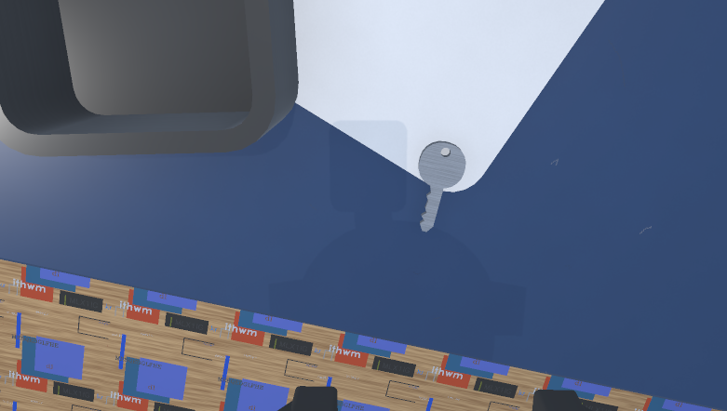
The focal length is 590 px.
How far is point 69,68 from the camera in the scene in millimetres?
239

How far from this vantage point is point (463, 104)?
0.786ft

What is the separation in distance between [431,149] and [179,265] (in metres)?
0.124

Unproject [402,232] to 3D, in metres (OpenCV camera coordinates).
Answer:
(0.017, 0.012, 0.258)

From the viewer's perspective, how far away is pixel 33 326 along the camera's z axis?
3.539ft

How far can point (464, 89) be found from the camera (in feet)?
0.781

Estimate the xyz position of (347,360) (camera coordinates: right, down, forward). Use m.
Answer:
(-0.029, 0.282, 1.071)

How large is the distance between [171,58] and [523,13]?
5.52 inches

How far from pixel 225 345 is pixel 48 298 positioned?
324mm

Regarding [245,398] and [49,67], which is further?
[245,398]

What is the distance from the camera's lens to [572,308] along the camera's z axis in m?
0.264

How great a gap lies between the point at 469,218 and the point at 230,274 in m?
0.110

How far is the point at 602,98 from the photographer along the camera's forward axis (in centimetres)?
23.7

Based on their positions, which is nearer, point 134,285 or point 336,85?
point 336,85

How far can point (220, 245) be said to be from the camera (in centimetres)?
26.3

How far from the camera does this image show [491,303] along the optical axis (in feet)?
0.871

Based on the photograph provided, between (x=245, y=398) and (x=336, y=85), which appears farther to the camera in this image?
(x=245, y=398)

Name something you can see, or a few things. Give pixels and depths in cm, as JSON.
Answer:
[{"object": "key", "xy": [438, 176], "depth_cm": 24.5}, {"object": "bin", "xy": [135, 65], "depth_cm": 23.8}]
